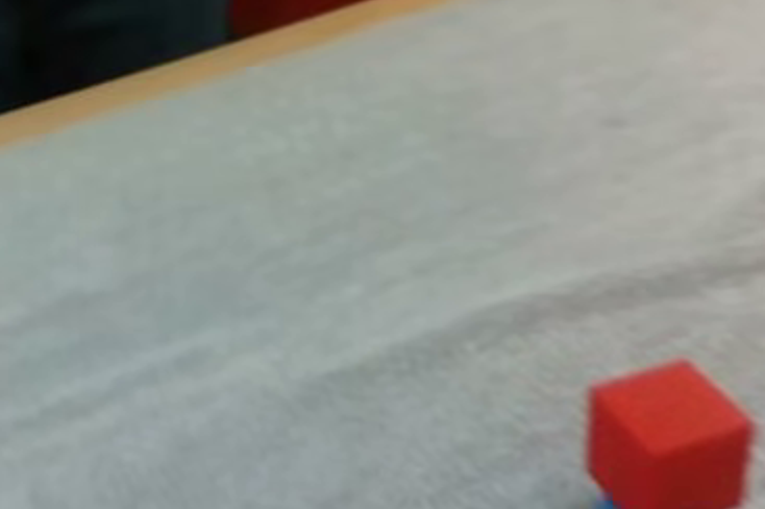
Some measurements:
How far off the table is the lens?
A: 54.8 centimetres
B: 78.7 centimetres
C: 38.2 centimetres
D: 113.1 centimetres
C: 38.2 centimetres

